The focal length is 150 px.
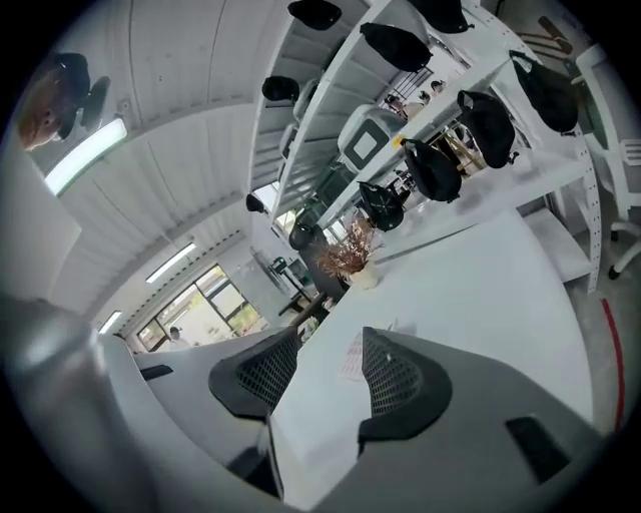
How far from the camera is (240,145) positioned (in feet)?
6.051

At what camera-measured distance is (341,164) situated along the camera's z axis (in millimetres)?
883

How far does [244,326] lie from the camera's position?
149.03 inches

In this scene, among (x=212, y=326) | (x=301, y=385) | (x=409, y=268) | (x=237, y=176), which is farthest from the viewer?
(x=212, y=326)

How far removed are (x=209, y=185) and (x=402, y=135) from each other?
112.60 inches

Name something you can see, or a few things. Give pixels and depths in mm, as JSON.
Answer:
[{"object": "calculator", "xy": [353, 356], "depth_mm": 306}]

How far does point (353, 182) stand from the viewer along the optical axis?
687 millimetres

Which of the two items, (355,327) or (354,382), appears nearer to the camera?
(354,382)

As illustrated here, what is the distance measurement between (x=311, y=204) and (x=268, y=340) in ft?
3.951

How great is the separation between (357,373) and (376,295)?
264 millimetres

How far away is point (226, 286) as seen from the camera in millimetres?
3957

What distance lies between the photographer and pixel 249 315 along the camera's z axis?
3926 mm

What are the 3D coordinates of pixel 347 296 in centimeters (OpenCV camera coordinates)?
(9.2, 16.8, 63.6)

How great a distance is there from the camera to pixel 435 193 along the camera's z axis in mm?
430

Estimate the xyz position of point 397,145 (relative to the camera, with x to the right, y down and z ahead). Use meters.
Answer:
(0.268, -0.418, 0.465)

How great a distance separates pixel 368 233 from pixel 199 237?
394.4 centimetres

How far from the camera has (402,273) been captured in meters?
0.468

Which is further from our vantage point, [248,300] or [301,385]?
[248,300]
